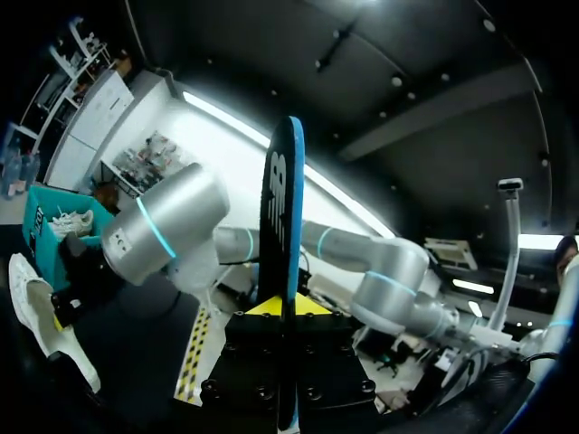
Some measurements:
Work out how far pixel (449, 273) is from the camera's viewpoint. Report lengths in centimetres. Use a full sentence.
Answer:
The photo places pixel (449, 273) at a depth of 360 cm.
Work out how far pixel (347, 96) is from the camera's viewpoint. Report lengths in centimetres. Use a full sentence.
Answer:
The photo places pixel (347, 96) at a depth of 207 cm.
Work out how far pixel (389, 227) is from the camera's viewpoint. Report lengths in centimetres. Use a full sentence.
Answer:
The photo places pixel (389, 227) at a depth of 334 cm.
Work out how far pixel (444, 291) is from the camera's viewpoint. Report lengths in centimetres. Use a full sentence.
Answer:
The photo places pixel (444, 291) at a depth of 413 cm.
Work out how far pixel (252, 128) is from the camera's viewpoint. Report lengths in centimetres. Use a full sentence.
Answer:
The photo places pixel (252, 128) at a depth of 264 cm.
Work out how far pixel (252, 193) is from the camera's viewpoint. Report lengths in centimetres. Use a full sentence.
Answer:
The photo places pixel (252, 193) at a depth of 312 cm.
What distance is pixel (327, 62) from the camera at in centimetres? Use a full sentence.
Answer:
The camera is separated from pixel (327, 62) by 162 cm.
